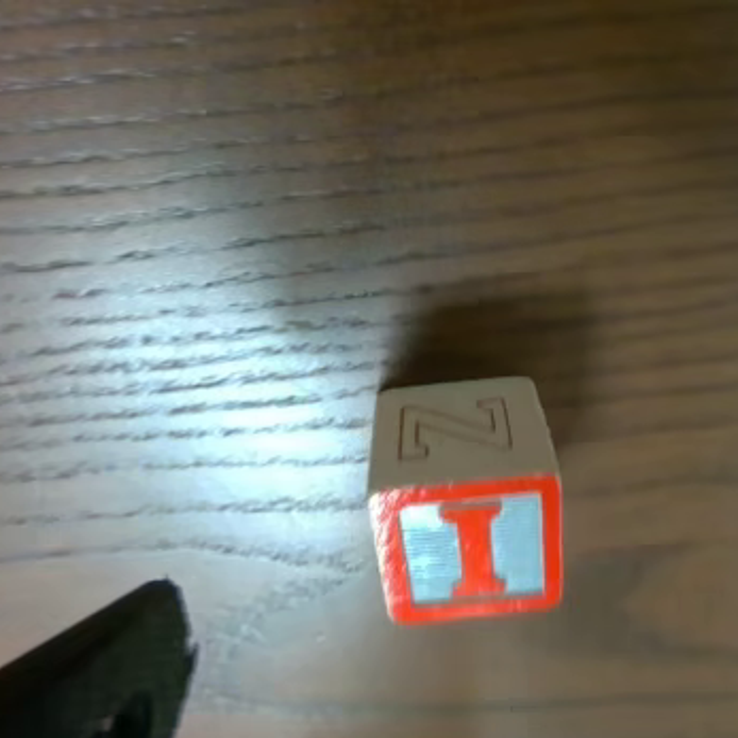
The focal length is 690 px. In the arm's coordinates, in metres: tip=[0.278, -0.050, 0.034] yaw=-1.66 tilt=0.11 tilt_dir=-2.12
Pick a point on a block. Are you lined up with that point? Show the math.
Block: at (466, 502)
Going straight down, the gripper lands at: (459, 544)
Error right in the picture ≈ 0.001 m
Error up in the picture ≈ 0.009 m
Picture right, in the arm's axes = (cos(yaw), sin(yaw)) = (cos(-1.66), sin(-1.66)) = (-0.089, -0.996)
Picture up, in the arm's axes = (-sin(yaw), cos(yaw)) = (0.996, -0.089)
Move = error right · picture right + error up · picture up = 0.001 · (-0.089, -0.996) + 0.009 · (0.996, -0.089) = (0.009, -0.002) m
Target = tip + move = (0.278, -0.050) + (0.009, -0.002) = (0.287, -0.052) m
Length of the move = √(0.009² + (-0.002)²) = 0.009 m
Lined up (within 0.02 m)? 0.009 < 0.02, so yes
